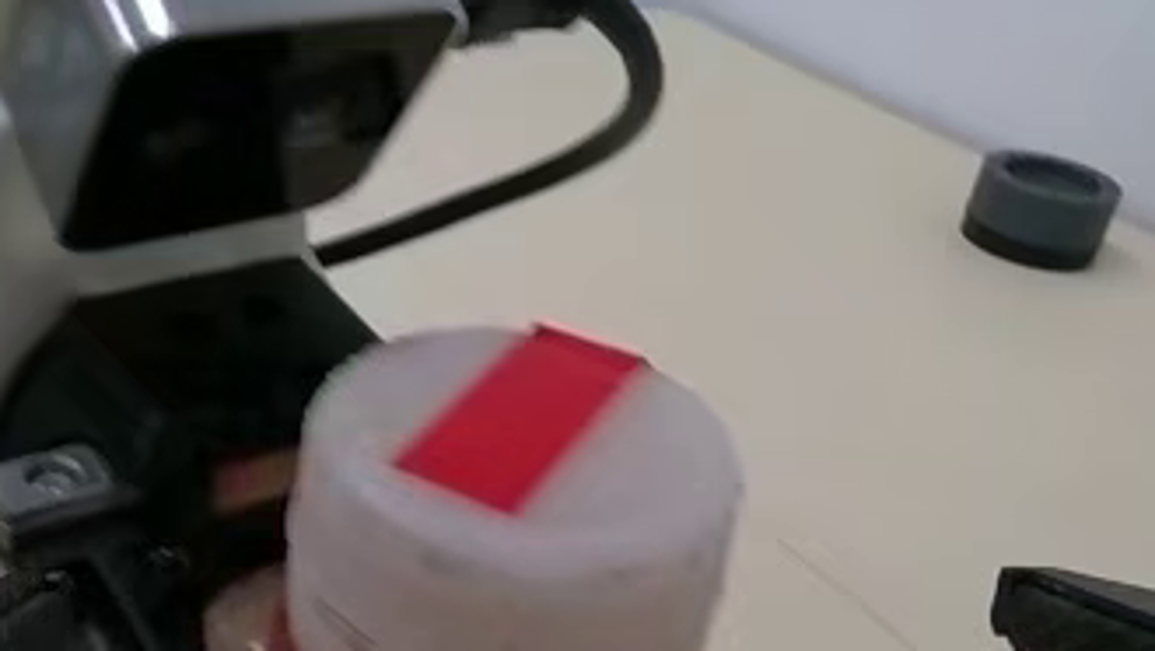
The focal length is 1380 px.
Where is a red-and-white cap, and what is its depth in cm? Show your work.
Pixel: (516, 488)
Endpoints: (291, 503), (722, 582)
Size in the image = sqrt((722 - 291)^2 + (582 - 503)^2) = 438 px
Actual size ≈ 3.8 cm
Depth = focal length * actual size / size in the image = 1380 * 3.8 / 438 = 12.0 cm
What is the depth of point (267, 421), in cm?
17.3
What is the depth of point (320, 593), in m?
0.121
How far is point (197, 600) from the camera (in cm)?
15.8
